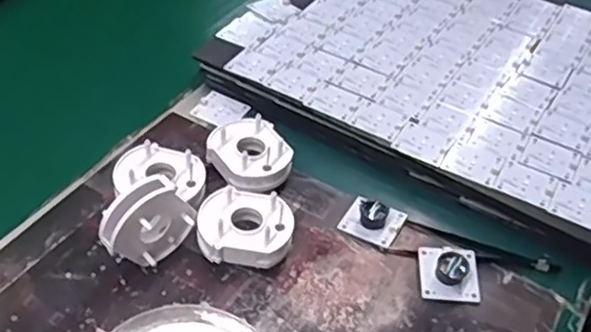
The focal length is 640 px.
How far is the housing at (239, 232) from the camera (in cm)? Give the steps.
Edges: (196, 227), (294, 227)
True span ≈ 7.4 cm
Apparent span = 294 - 196 = 98 px
Depth = focal length · true span / apparent span = 640 · 7.4 / 98 = 48.3 cm
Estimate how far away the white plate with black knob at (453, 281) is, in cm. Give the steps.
Edges: (419, 275), (478, 275)
True span ≈ 4.4 cm
Apparent span = 478 - 419 = 59 px
Depth = focal length · true span / apparent span = 640 · 4.4 / 59 = 47.7 cm
